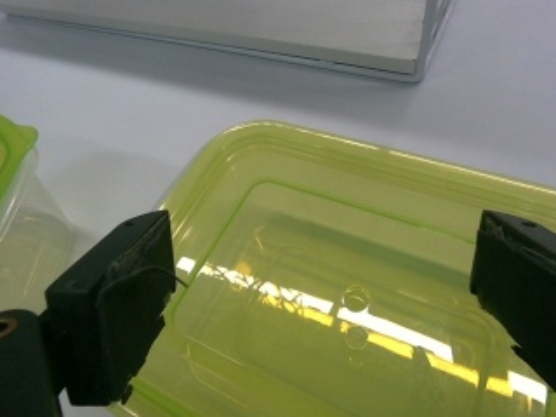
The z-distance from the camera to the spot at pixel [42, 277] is 19.4 cm.
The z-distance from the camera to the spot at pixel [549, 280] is 7.0 cm.
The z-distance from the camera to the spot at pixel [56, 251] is 20.2 cm.
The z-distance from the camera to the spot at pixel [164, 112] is 24.8 cm.
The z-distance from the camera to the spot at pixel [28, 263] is 20.0 cm.
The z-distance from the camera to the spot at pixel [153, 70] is 27.6 cm.
